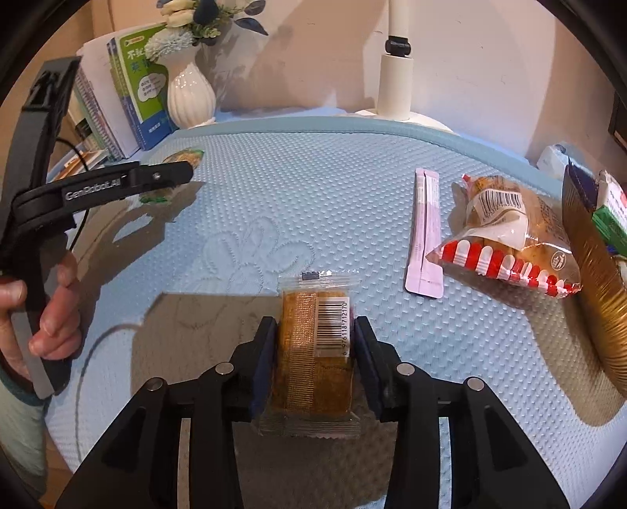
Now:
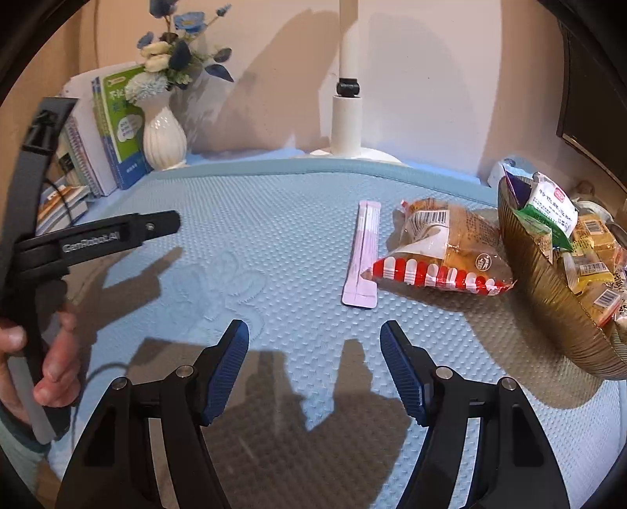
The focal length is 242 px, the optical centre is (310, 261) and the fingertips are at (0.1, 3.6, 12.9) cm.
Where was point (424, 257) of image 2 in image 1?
[501, 246]
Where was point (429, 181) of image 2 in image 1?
[486, 155]
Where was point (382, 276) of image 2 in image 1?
[452, 261]
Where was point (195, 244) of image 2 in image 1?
[226, 208]
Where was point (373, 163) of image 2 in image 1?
[426, 129]
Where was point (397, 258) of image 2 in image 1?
[472, 243]
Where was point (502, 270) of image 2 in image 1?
[573, 272]
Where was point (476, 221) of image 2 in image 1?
[549, 211]
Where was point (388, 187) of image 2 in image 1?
[446, 157]
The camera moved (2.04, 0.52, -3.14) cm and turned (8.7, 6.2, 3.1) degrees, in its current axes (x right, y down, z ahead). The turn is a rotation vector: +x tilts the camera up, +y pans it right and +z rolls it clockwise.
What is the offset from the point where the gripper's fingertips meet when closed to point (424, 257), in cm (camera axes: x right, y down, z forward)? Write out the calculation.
In image 1: (501, 246)
Lens distortion: too large to triangulate
Depth by eye ≈ 14.7 cm
Right of the camera ≈ 7.5 cm
Down from the camera ≈ -0.3 cm
Offset = (right, down, depth) - fingertips = (7.5, -0.3, 14.7) - (0.1, 3.6, 12.9) = (7.4, -3.9, 1.8) cm
Between the fingers? no
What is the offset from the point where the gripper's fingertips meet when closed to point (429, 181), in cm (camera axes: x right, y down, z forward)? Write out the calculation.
In image 1: (486, 155)
Lens distortion: too large to triangulate
Depth by eye ≈ 28.2 cm
Right of the camera ≈ 15.8 cm
Down from the camera ≈ -10.8 cm
Offset = (right, down, depth) - fingertips = (15.8, -10.8, 28.2) - (0.1, 3.6, 12.9) = (15.7, -14.4, 15.3) cm
Between the fingers? no
